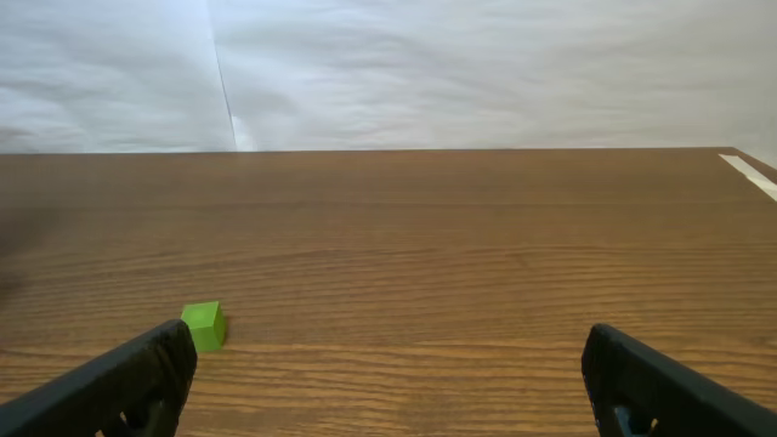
Measure the sideways offset of the green cube at (204, 327) from the jaws. Answer in mm. Just the number. Positive means right. Answer: -145
How much further along its pointing direction must the tool tip go to reach the level of the green cube at (204, 327) in mm? Just the number. Answer: 124
